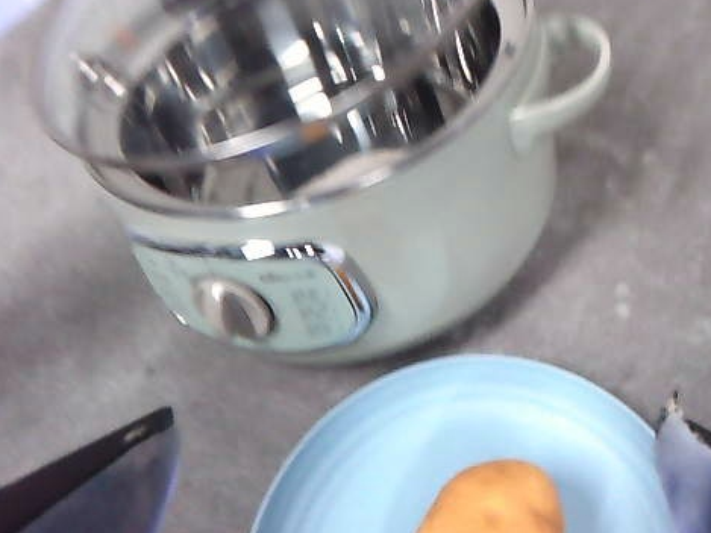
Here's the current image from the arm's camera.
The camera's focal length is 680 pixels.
> How far does the spot at pixel <123, 385> lie from the point of view of this shot? Tell me briefly.
Somewhere near 42.8 centimeters.
> If I'm looking through this camera, how far away is the spot at pixel <9, 203>? Answer in a sentence.
The depth is 58.4 centimeters.
> Work out how far the spot at pixel <123, 385> is from the spot at pixel <607, 450>. Answer in a sentence.
They're about 28.4 centimeters apart.
> Range to the spot at pixel <632, 226>? Answer in a sentence.
It's about 39.6 centimeters away.
> Check which of the spot at pixel <701, 84> and the spot at pixel <607, 450> is farther from the camera. Answer in a sentence.
The farther one is the spot at pixel <701, 84>.
> How far do you reckon the spot at pixel <701, 84> is from the spot at pixel <402, 370>? Tell me briefly.
Best guess: 29.6 centimeters.
> So how far is the spot at pixel <632, 226> from the spot at pixel <94, 532>? Tell me briefly.
36.2 centimeters
